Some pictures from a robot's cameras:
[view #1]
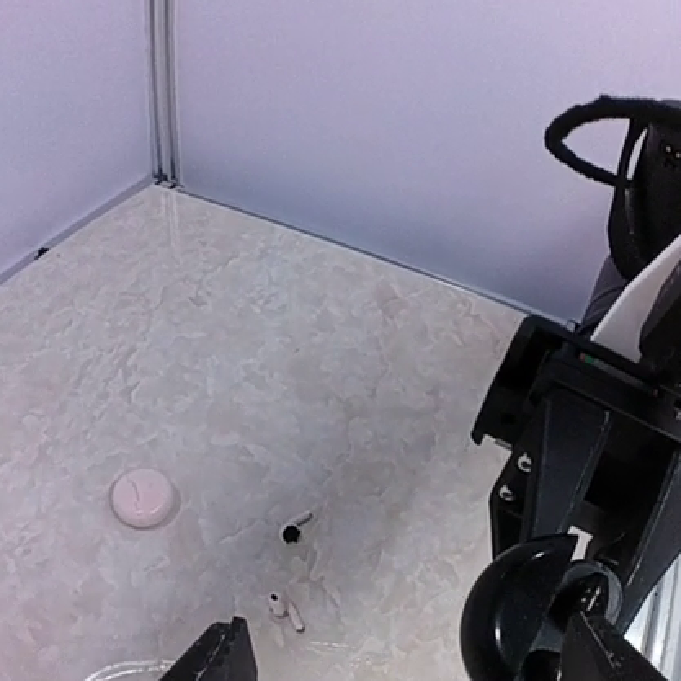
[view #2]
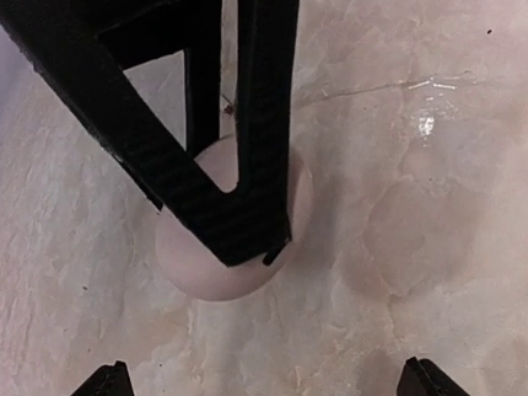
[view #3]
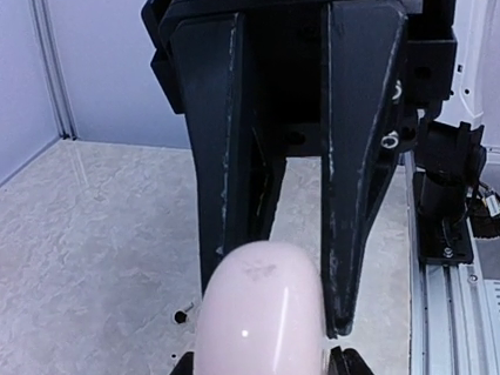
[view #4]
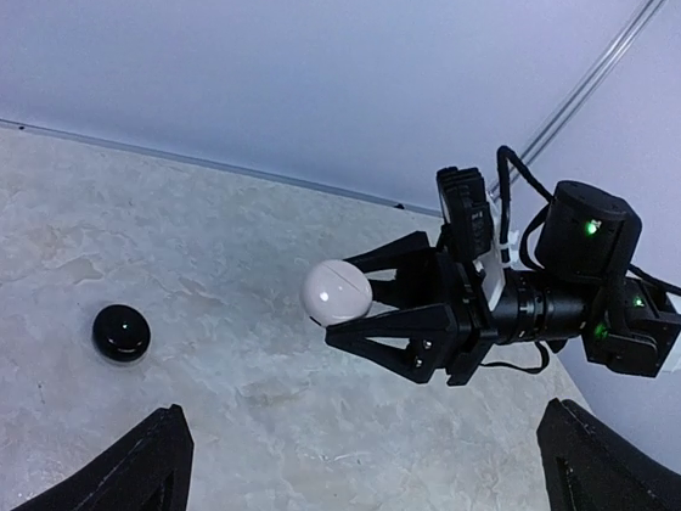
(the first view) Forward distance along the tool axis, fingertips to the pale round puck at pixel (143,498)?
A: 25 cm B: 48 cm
A
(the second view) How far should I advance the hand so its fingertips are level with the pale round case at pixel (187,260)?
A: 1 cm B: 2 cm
B
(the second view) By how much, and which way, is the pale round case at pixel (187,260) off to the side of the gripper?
Left by 2 cm
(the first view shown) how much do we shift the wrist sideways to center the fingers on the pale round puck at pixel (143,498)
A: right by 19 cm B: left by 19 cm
B
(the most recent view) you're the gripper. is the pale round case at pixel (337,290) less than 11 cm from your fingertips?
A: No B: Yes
A
